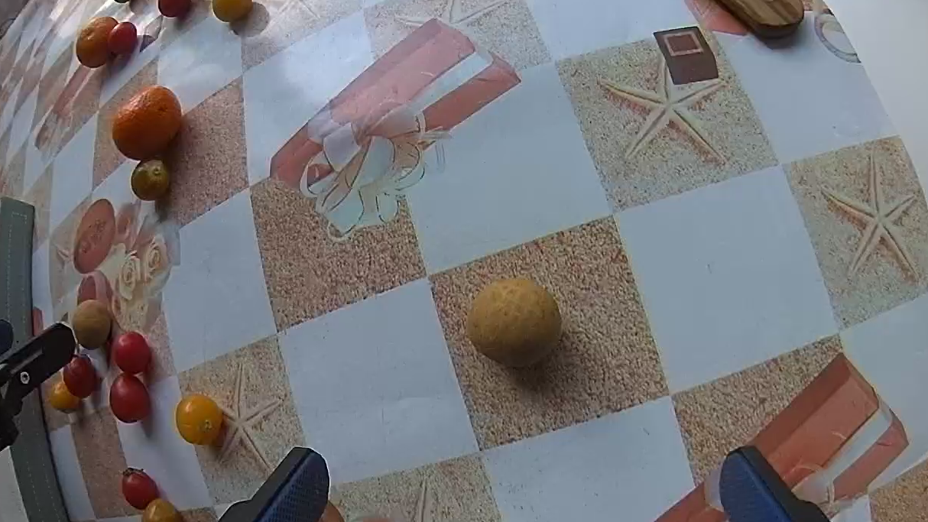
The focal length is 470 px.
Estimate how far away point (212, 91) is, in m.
0.174
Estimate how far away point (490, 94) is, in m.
0.158
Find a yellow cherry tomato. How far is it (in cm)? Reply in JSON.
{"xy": [196, 416], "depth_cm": 15.3}
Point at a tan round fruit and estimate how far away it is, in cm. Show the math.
Pixel: (515, 325)
Endpoints: (476, 296), (553, 347)
Apparent span = √((553 − 476)² + (347 − 296)²) = 92 px
Physical span ≈ 2.7 cm
Depth = focal length × physical span / apparent span = 470 × 2.7 / 92 = 13.8 cm
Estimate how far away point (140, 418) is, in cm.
16.5
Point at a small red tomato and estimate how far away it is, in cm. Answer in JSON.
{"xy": [128, 395], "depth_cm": 15.8}
